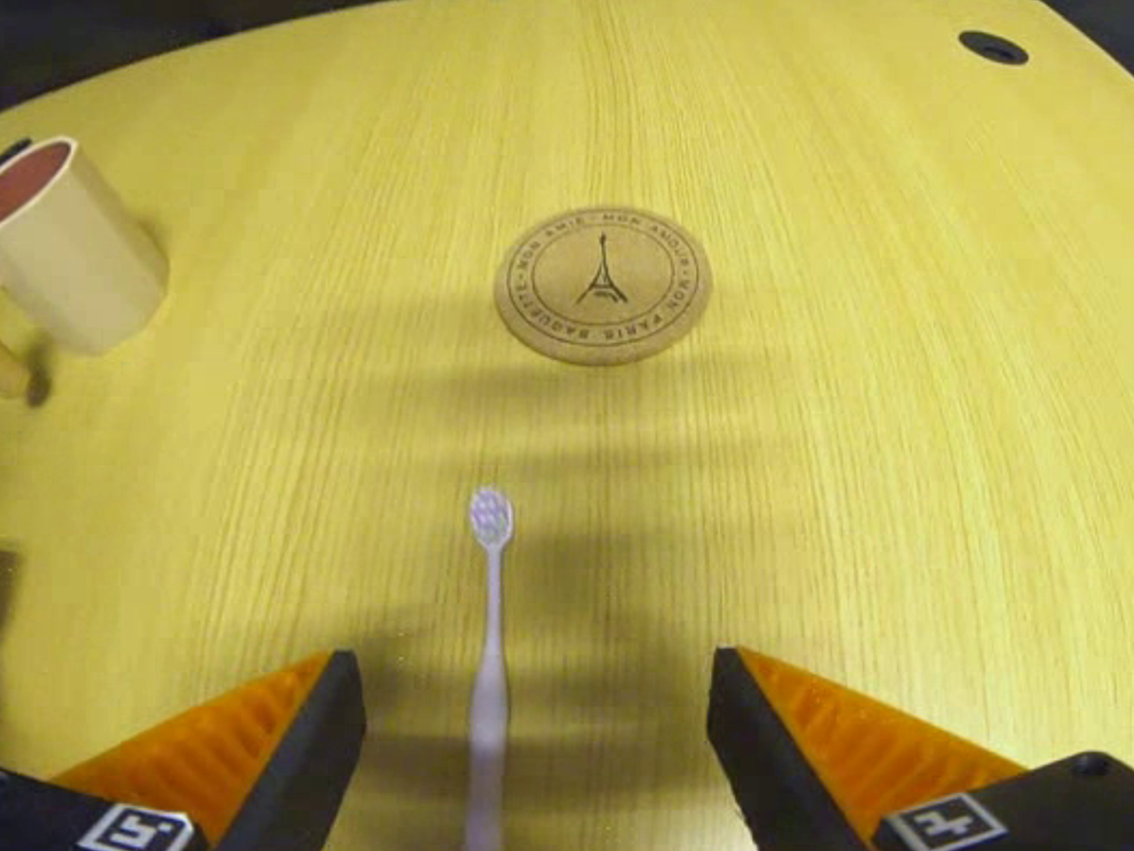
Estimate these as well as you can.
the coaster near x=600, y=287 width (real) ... 9 cm
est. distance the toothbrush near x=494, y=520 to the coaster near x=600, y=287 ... 12 cm
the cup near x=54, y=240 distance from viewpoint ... 26 cm
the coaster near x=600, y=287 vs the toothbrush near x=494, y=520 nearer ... the toothbrush
